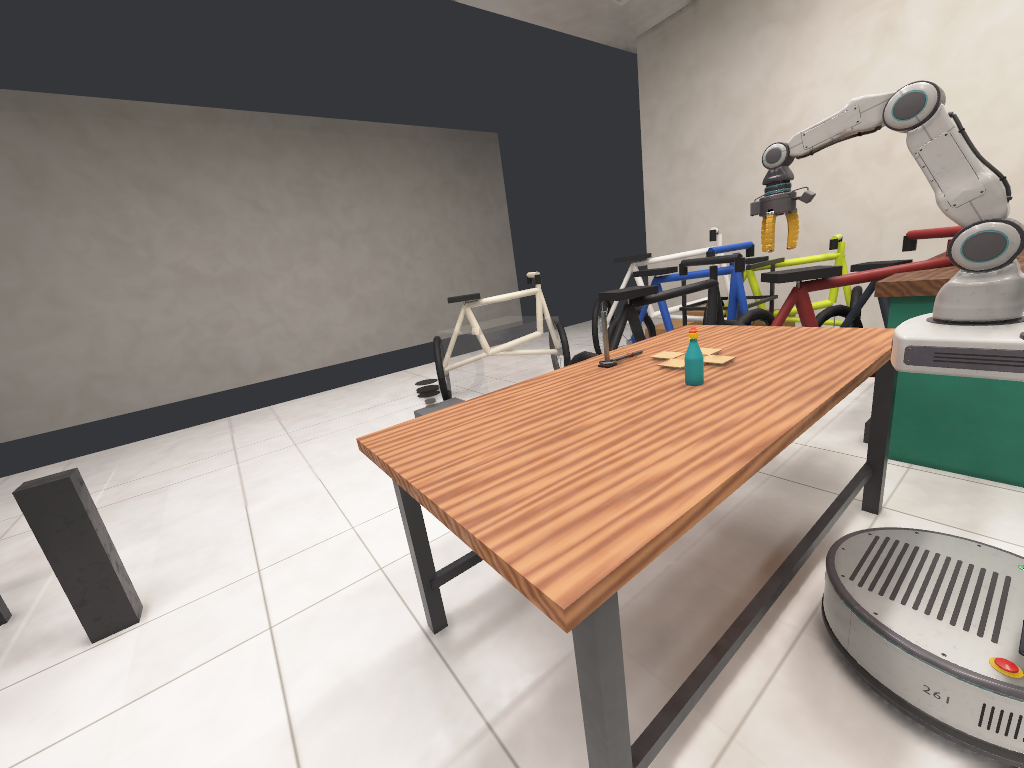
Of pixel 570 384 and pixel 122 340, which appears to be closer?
pixel 570 384

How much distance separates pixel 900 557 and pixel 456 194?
9.04 meters

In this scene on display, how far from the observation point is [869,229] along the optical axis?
4.31 m

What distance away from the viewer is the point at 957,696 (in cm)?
89.5

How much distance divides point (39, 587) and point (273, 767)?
2022 mm

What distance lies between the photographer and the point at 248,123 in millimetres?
6393

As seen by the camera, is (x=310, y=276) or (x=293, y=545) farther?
(x=310, y=276)

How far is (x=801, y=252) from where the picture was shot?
483.6 centimetres

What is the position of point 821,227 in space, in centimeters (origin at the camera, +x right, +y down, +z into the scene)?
(353.4, -178.7, 462.2)

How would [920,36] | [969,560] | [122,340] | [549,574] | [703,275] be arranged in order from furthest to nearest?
[122,340] > [920,36] > [703,275] > [969,560] > [549,574]

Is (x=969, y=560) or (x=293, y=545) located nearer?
(x=969, y=560)

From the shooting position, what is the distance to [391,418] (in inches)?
156.44

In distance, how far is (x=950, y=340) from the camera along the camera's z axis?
81.0cm

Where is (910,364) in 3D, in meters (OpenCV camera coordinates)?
(0.851, -0.042, 0.864)

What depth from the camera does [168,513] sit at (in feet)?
8.80

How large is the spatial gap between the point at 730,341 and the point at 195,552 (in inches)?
115.33

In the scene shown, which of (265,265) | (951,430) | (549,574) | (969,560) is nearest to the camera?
(549,574)

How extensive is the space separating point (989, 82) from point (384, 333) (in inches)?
325.18

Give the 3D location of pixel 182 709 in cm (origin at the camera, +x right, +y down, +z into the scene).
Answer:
(-107.5, 106.2, 132.1)

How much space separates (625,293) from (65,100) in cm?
771.1

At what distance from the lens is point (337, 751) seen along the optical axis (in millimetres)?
1133

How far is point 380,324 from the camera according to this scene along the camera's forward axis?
316.95 inches

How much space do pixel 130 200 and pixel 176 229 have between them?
1.889 feet
